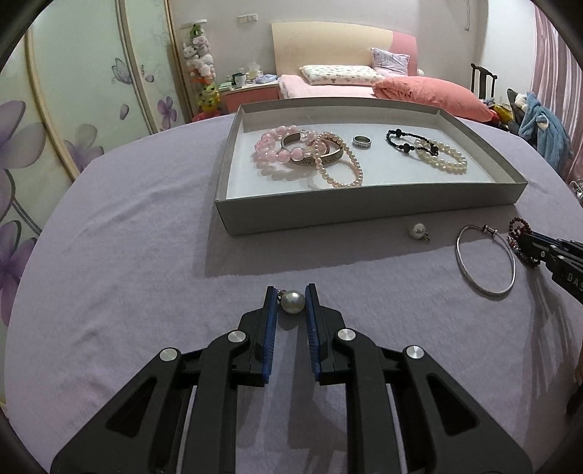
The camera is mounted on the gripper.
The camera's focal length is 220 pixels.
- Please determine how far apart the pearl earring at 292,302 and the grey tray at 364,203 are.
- 8.0 centimeters
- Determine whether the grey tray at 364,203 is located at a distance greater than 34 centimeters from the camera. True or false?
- false
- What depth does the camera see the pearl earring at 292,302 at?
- 11.6 centimeters
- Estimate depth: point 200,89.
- 154.3 centimeters
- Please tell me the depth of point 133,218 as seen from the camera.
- 18.1 centimeters
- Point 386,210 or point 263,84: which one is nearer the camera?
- point 386,210
